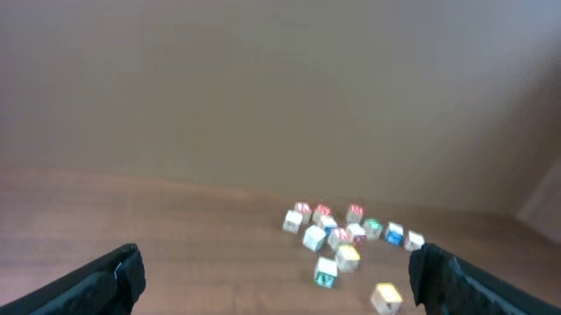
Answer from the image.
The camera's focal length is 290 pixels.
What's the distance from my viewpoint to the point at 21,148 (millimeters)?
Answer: 549 mm
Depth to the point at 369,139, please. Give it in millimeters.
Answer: 689 mm
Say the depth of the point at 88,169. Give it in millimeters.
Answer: 591 mm
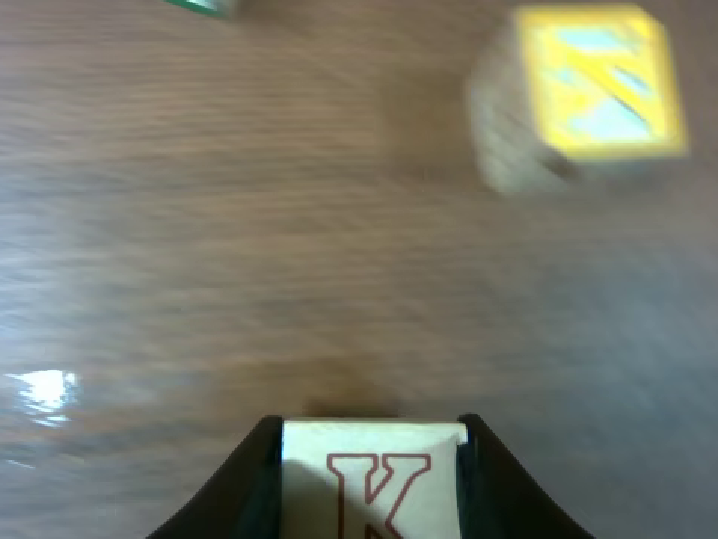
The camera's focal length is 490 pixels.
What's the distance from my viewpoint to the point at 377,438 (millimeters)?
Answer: 77 mm
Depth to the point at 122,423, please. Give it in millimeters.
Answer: 107 mm
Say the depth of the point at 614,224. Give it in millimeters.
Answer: 128 mm
